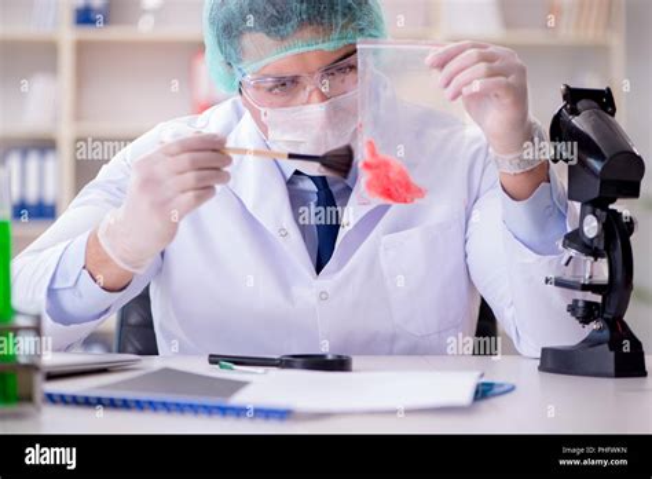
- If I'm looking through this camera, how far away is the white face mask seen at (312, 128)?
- 170.0 cm.
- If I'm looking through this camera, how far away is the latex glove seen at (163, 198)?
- 152.0 cm.
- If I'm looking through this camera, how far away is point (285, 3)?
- 169.9 cm.
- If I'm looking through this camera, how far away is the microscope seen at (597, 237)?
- 143.3 cm.
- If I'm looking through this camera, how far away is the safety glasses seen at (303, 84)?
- 169.4 cm.
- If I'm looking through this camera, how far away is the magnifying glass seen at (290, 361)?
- 142.4 cm.
